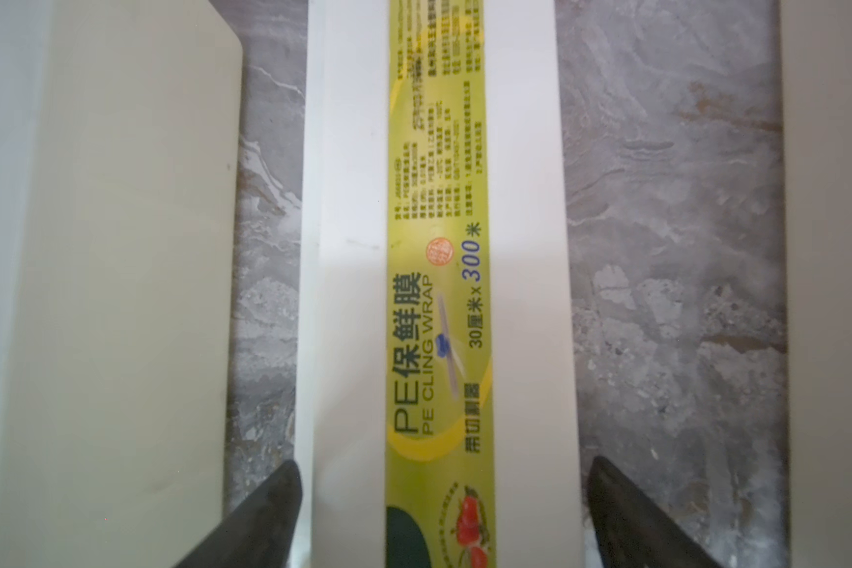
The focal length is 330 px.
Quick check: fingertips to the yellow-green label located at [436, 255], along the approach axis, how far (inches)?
Approx. 0.7 in.
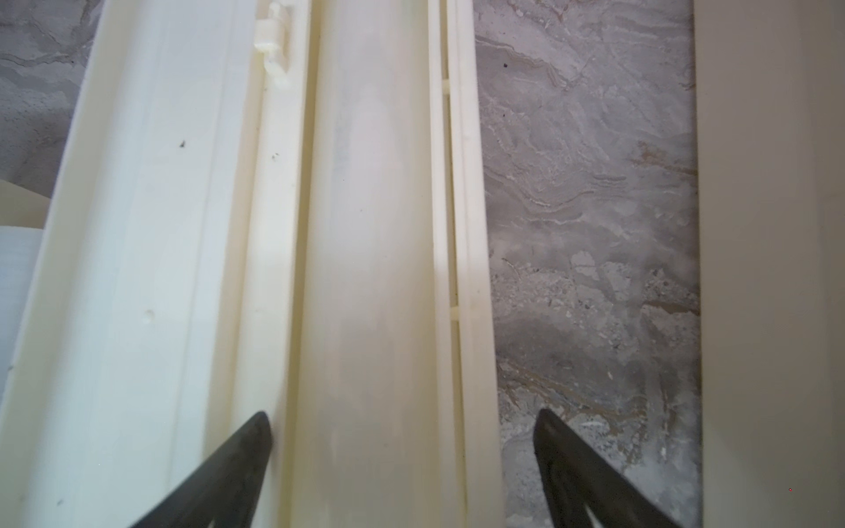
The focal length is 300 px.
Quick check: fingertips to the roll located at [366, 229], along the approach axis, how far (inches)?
Approx. 1.8 in.
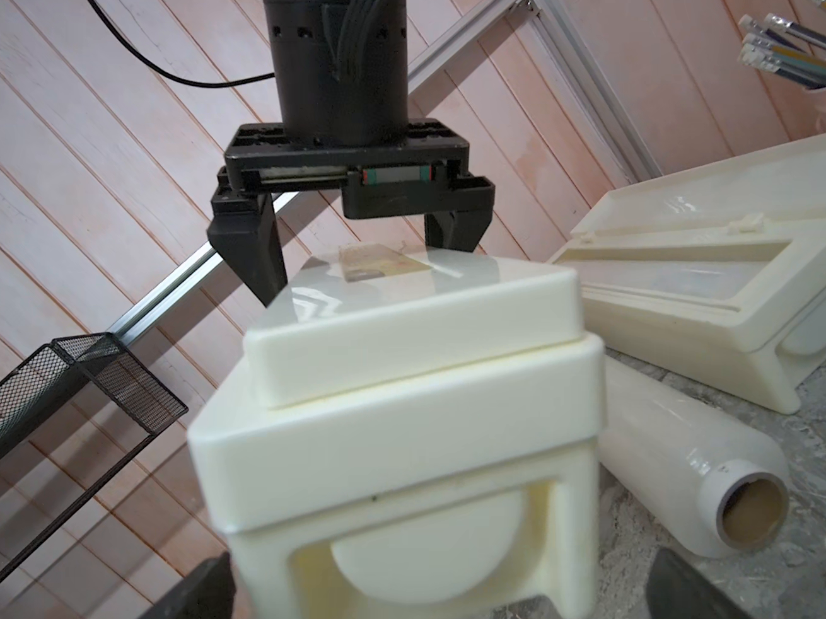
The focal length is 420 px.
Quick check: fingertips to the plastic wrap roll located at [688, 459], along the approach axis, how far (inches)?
Approx. 3.9 in.
